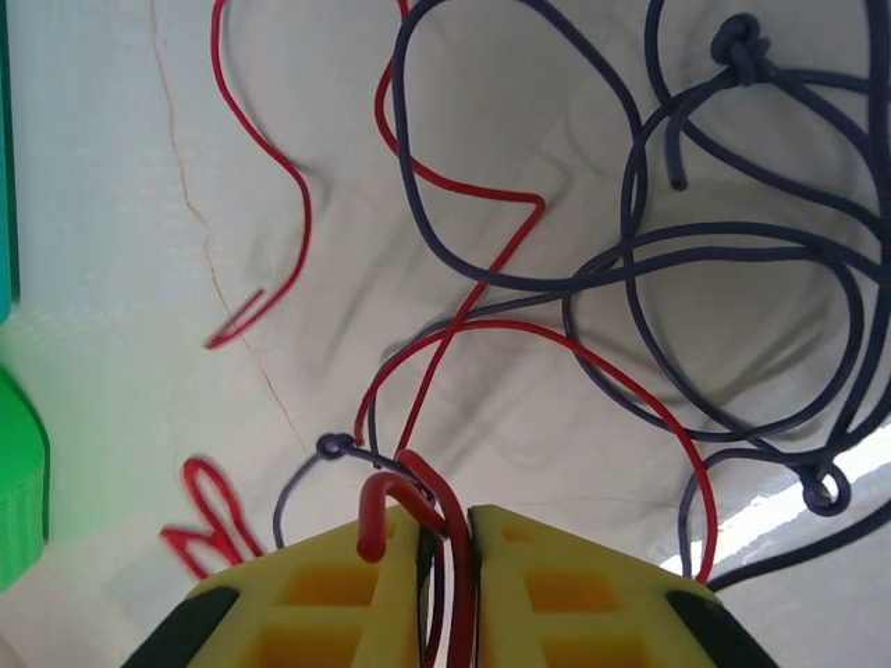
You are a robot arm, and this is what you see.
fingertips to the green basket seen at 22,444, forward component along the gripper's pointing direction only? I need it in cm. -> It's 17.4 cm.
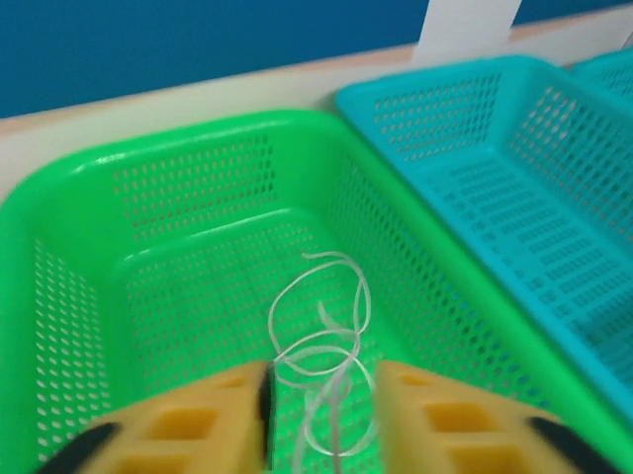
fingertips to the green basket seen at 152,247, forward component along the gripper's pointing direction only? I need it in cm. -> It's 23.2 cm.
